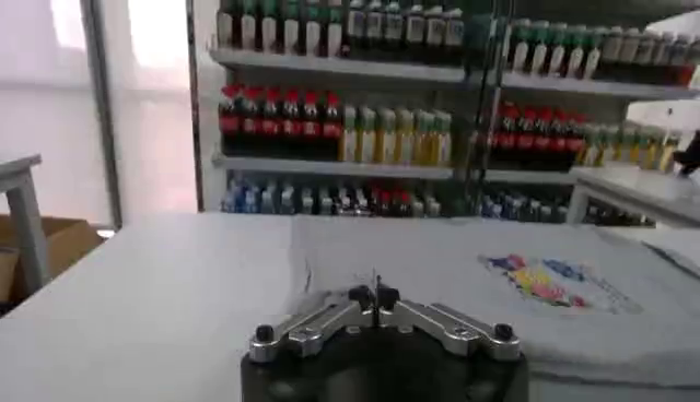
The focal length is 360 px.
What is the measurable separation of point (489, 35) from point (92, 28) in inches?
68.16

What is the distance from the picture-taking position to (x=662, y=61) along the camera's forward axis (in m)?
1.378

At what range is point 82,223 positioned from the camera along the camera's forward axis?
179.9 centimetres

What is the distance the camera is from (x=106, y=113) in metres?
1.770

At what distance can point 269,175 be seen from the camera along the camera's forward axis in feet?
5.006

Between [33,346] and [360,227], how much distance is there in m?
0.399

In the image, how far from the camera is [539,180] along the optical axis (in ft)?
4.690

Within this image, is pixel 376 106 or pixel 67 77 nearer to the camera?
pixel 376 106

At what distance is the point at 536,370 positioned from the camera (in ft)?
0.996

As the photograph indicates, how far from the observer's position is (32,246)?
2.981ft

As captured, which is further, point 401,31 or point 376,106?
point 376,106

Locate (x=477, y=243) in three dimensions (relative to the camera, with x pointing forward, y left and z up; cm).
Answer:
(55.3, -19.4, -5.8)

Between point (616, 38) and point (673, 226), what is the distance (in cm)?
80.3

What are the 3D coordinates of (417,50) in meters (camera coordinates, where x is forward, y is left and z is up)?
(1.292, -0.237, 0.556)

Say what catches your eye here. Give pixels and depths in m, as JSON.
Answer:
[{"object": "T-shirt", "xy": [459, 268], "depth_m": 0.471}]

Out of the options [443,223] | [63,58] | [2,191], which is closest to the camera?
[443,223]

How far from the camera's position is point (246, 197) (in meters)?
1.378

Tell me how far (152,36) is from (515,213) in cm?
182.5
